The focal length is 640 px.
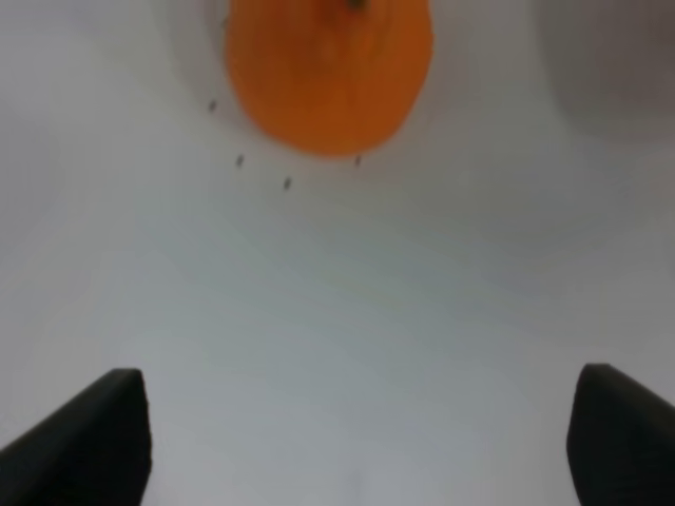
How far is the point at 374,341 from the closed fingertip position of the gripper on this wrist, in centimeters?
16.5

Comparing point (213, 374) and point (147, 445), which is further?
point (213, 374)

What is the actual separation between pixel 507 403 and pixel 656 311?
80 mm

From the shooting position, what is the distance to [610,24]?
0.957 feet

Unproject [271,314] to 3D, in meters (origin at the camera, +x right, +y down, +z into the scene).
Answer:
(-0.032, 0.026, 0.286)

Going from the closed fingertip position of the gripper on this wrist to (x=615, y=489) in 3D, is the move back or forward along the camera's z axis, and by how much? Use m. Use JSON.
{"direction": "back", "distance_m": 0.022}

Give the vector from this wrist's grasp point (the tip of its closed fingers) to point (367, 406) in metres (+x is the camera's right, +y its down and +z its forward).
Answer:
(0.007, 0.038, 0.165)

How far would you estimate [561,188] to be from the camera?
29.2cm

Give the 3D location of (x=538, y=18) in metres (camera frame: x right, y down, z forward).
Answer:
(0.087, -0.107, 0.290)

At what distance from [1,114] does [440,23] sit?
197mm

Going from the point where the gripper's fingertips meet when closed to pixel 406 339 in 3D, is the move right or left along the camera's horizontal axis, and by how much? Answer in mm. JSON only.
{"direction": "right", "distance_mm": 25}

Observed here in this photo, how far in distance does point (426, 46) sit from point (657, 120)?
11.0cm

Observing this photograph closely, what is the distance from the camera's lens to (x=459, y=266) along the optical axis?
0.29 metres

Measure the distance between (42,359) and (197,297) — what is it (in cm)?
7.2

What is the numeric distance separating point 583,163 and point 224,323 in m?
0.18

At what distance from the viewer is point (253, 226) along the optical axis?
28.6 centimetres

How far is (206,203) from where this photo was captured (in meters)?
0.28

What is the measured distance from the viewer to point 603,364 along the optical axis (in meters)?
0.29

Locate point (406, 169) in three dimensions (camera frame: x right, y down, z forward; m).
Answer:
(0.028, -0.039, 0.288)

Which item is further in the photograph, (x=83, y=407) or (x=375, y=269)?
(x=375, y=269)

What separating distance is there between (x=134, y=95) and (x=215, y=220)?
0.213 feet

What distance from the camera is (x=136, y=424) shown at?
0.11 metres

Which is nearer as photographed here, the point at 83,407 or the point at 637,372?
the point at 83,407

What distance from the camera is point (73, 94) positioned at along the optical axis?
282mm

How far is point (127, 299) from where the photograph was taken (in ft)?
0.93
